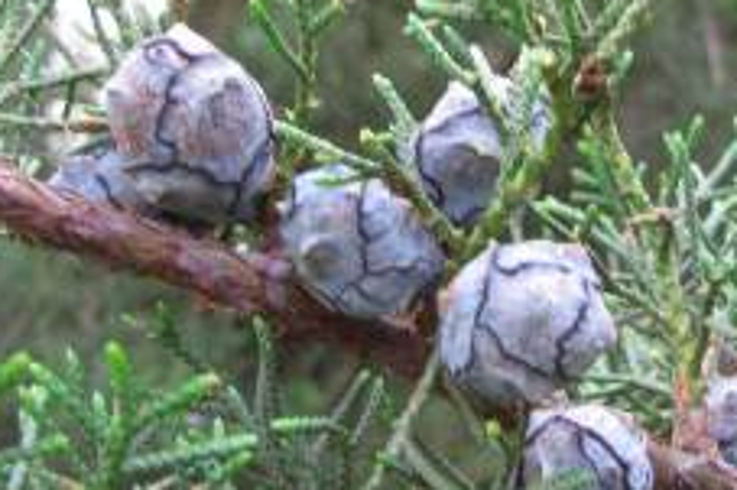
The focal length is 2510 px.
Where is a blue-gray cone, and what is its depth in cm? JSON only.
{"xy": [193, 128], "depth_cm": 18.0}
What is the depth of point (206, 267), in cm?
18.3
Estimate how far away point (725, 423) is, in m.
0.203
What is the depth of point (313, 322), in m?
0.187
